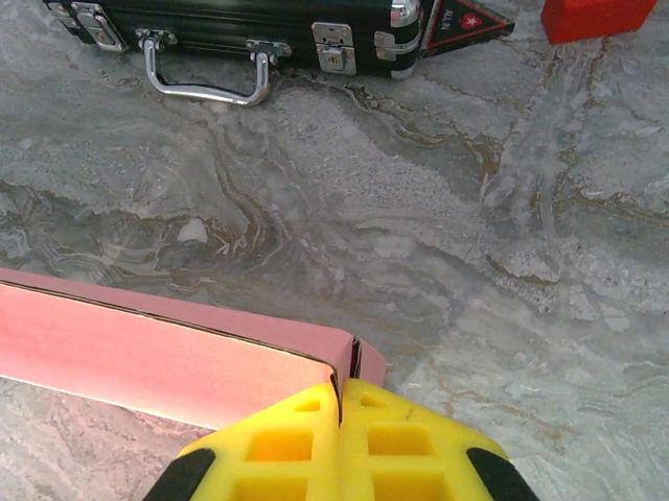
> Relative to my fingertips, how far to the side is the metal handle? (in centimetres)
13.9 centimeters left
> Based on this wrist cam shot, is the red block left of where the TCP is now? Write 1 for yes and 0 for no.
0
> How should the TCP move vertically in its camera image, up or down, to point straight at the red block?
Up
